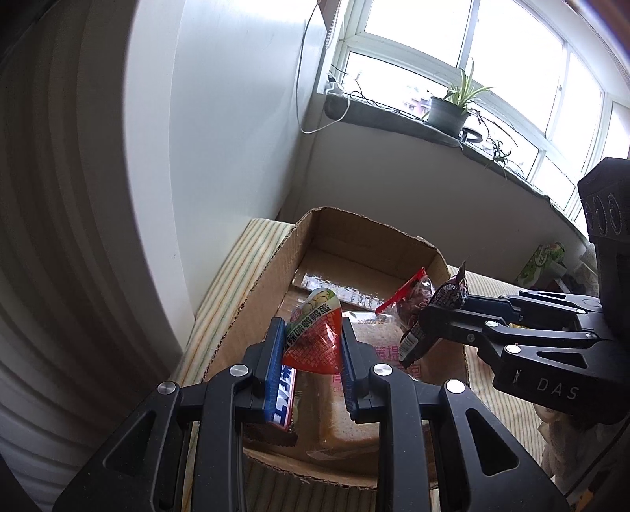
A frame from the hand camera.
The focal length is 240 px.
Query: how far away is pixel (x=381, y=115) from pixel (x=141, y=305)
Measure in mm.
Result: Around 710 millimeters.
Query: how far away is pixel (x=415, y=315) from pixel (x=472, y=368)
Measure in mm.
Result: Around 154 millimeters.
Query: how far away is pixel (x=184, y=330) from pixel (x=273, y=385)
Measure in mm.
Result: Around 138 millimeters.
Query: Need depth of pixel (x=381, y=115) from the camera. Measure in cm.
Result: It's roughly 58.2 centimeters from the lens.
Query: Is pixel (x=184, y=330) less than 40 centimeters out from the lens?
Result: yes
